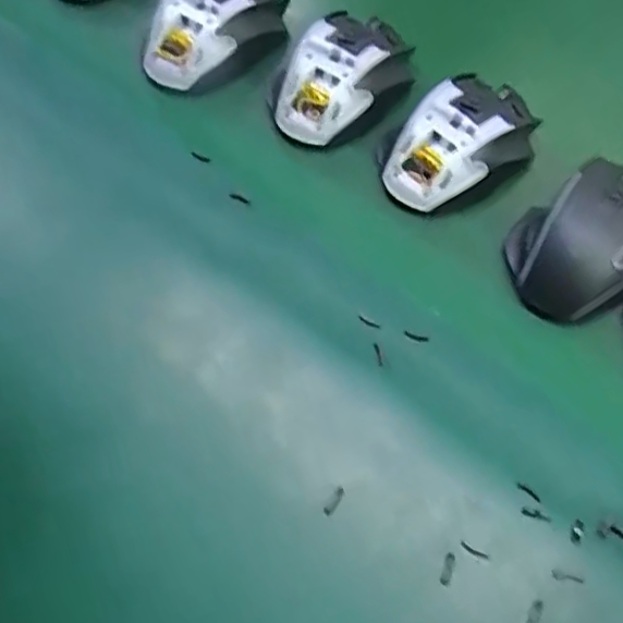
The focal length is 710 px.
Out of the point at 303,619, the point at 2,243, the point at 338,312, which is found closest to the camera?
the point at 303,619

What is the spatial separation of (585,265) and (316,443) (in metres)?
0.177

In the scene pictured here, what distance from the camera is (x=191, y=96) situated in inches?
19.08

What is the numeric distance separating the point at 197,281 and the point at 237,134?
109 mm

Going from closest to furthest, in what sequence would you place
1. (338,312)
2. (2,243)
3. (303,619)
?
(303,619) → (338,312) → (2,243)

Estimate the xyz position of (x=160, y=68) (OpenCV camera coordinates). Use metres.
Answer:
(-0.099, -0.160, 0.471)

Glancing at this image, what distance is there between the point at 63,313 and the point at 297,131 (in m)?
0.178

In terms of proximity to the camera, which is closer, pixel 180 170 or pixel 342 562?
pixel 342 562

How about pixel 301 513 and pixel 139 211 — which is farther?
pixel 139 211

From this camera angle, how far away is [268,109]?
46.3cm

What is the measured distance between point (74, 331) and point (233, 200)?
0.118m

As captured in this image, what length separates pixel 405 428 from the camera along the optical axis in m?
0.358

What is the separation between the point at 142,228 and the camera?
44.1 centimetres

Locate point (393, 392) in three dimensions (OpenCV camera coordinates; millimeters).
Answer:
(43, 42, 368)

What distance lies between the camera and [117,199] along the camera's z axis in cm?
44.7

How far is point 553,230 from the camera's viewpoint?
0.392 meters

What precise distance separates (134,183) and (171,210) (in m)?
0.032

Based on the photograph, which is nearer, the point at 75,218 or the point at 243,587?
the point at 243,587

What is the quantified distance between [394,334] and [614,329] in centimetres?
12.7

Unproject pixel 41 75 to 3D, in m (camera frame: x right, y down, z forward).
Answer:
(-0.186, -0.163, 0.501)

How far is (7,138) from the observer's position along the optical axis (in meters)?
0.472

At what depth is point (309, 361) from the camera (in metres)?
0.379

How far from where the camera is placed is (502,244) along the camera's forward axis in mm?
416
